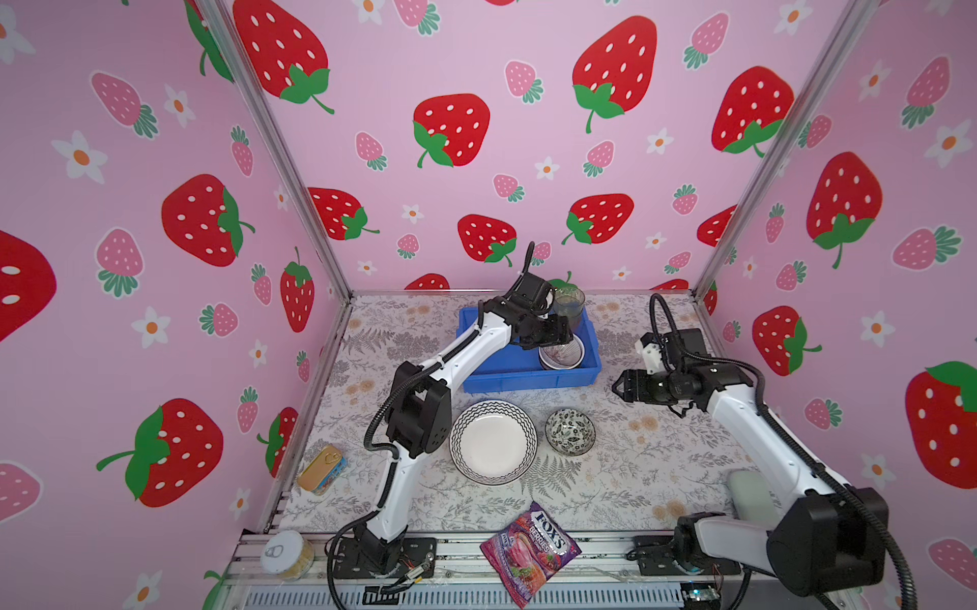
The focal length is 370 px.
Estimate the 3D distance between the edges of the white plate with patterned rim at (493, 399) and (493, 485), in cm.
20.1
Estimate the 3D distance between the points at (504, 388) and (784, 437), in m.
0.635
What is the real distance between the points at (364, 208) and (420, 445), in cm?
74.7
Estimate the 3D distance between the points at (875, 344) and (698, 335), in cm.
32.9
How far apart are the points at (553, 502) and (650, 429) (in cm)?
31.2
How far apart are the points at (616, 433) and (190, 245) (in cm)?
97.0
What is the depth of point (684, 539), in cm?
66.8
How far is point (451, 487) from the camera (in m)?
0.850
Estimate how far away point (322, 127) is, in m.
0.858
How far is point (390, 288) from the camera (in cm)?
128.1
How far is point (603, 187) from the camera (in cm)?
99.5
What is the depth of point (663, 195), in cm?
101.8
